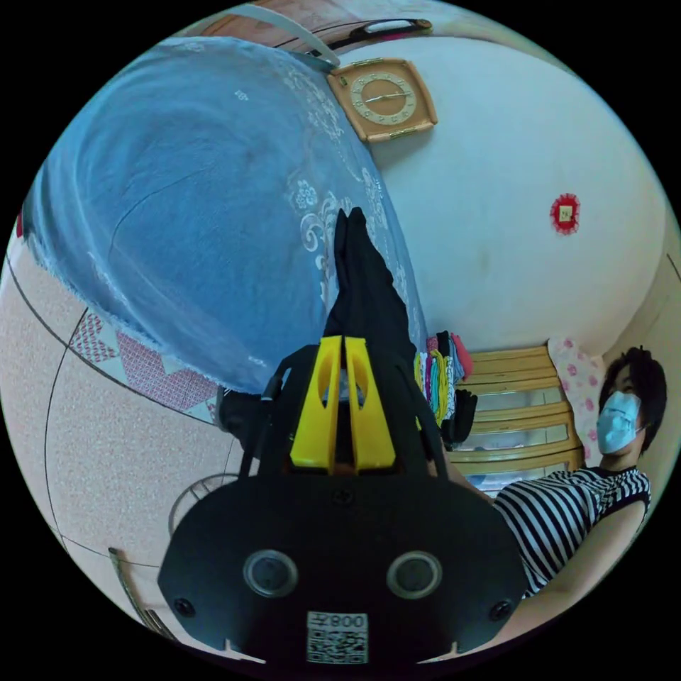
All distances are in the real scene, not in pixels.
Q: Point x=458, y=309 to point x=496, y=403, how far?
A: 4.7 ft.
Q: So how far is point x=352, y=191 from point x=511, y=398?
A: 9.8 ft.
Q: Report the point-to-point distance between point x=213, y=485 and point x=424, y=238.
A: 7.1 ft.
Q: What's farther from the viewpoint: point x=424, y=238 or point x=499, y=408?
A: Point x=499, y=408.
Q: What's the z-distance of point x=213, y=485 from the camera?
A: 2.4 ft.
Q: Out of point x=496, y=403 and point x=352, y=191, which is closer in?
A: Point x=352, y=191.
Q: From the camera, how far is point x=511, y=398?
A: 6.8 ft.
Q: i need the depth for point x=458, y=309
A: 6.6 ft.
